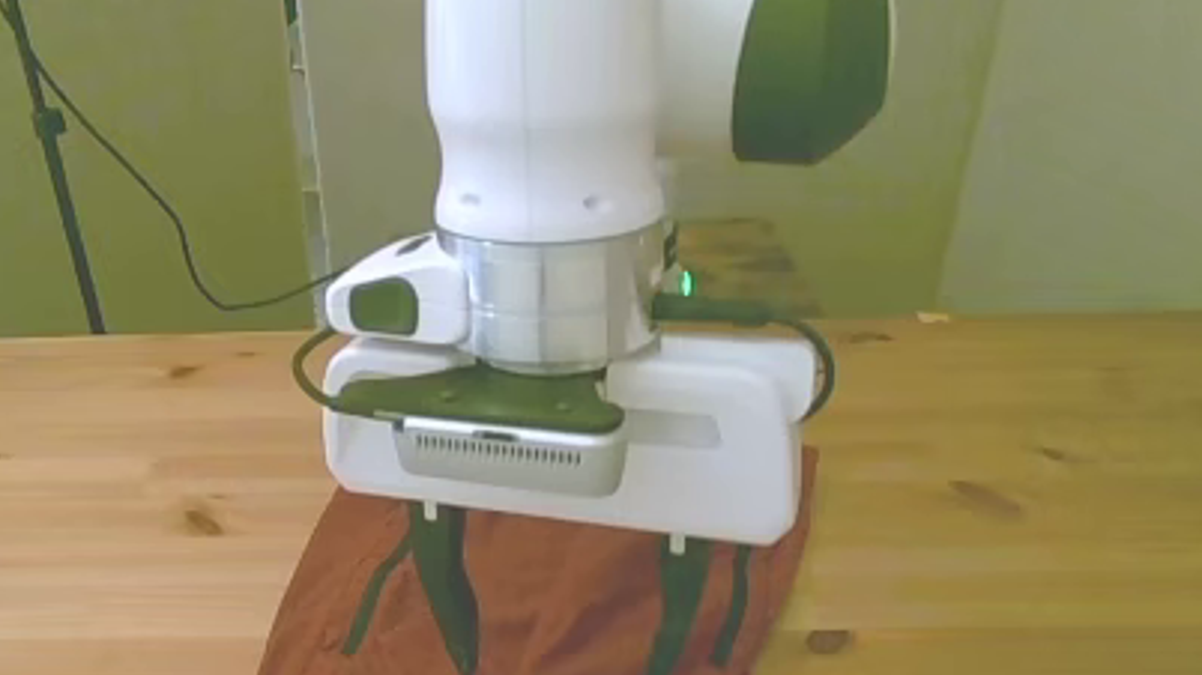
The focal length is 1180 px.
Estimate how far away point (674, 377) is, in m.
0.446
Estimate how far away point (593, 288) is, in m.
0.426
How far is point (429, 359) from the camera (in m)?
0.468
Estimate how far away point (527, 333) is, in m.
0.432
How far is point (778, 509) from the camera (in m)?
0.453
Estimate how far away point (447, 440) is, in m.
0.492
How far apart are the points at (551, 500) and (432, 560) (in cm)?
7.1
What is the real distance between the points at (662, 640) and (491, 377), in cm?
13.9
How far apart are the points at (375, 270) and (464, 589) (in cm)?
15.6
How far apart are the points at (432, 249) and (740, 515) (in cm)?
15.8
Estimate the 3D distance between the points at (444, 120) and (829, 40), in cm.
15.1
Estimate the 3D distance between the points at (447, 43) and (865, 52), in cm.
16.8
